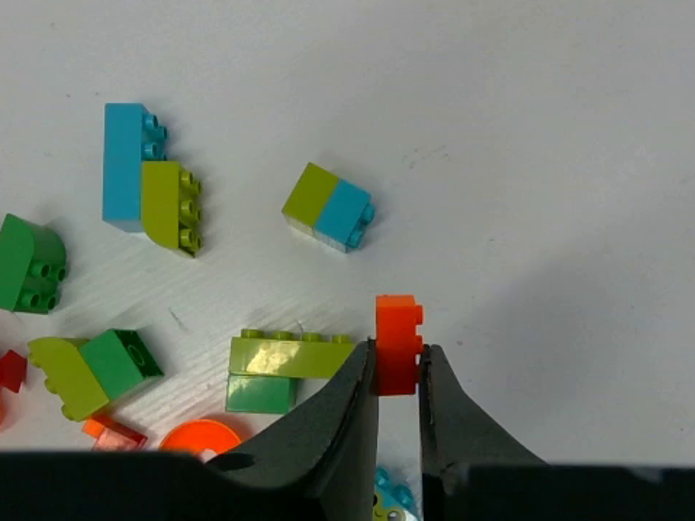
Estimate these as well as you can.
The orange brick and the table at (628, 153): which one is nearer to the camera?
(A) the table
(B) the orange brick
(B)

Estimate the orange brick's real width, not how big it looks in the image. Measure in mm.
11 millimeters

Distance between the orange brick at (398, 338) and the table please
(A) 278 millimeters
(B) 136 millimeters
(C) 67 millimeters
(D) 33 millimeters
(A)

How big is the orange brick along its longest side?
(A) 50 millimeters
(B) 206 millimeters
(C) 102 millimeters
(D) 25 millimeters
(D)

